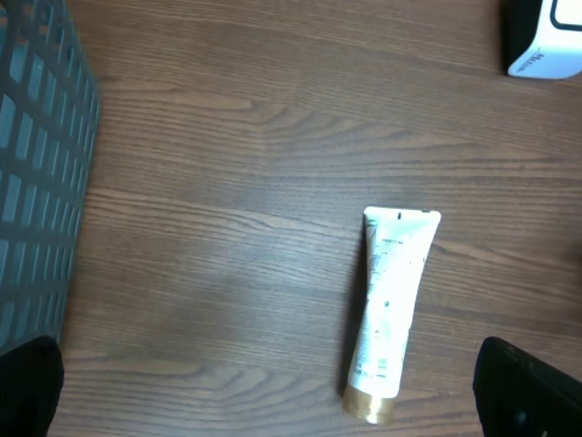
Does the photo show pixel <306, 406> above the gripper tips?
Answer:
no
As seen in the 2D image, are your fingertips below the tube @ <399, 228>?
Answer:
yes
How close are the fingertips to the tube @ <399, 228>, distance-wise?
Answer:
33.6 centimeters
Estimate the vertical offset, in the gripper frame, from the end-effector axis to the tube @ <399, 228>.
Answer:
down 11.2 centimeters
